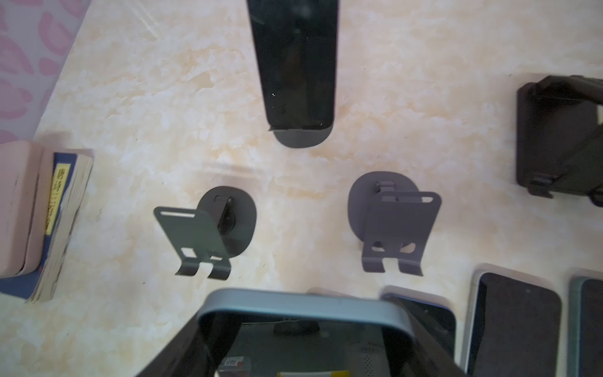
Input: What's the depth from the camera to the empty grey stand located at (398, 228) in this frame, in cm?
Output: 19.6 cm
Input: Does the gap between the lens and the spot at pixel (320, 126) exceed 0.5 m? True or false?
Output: False
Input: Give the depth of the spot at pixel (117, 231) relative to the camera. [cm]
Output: 28.3 cm
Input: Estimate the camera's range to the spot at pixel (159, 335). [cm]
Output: 24.9 cm
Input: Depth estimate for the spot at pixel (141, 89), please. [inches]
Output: 12.8 in
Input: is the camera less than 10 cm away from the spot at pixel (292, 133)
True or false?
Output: False
